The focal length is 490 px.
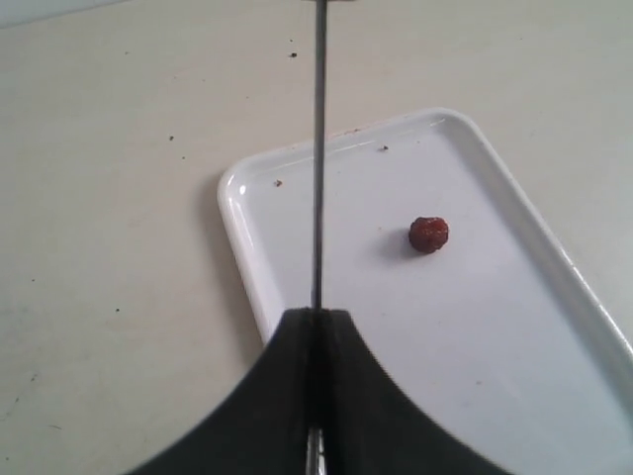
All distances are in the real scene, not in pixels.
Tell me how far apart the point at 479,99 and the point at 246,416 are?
0.361 metres

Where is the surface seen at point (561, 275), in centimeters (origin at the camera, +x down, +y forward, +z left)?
(3.8, 31.0, -15.5)

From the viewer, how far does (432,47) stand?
40.8 cm

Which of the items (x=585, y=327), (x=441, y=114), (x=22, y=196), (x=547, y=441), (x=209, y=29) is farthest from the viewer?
(x=209, y=29)

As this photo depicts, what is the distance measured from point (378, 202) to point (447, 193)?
0.162 feet

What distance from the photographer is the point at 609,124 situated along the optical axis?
1.236ft

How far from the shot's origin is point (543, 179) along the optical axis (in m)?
0.347

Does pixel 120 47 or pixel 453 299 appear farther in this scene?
pixel 120 47

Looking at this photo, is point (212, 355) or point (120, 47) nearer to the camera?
point (212, 355)

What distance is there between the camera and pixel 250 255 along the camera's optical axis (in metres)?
0.298

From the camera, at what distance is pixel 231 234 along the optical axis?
304mm

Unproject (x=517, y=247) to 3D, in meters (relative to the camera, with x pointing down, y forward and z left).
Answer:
(0.021, 0.318, -0.132)

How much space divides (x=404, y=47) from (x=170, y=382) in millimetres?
311

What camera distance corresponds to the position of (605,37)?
42.7 centimetres

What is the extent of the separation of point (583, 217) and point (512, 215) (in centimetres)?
4.8

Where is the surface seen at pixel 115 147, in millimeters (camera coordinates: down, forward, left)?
(-47, 339, 138)

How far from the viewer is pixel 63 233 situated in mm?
305

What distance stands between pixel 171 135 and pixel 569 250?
0.922 ft

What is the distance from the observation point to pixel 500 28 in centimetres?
42.5

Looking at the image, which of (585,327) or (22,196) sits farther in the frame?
(22,196)

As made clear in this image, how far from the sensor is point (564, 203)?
0.338 metres

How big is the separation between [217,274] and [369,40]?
23.8 cm

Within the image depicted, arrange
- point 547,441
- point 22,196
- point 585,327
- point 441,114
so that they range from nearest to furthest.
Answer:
point 547,441
point 585,327
point 22,196
point 441,114
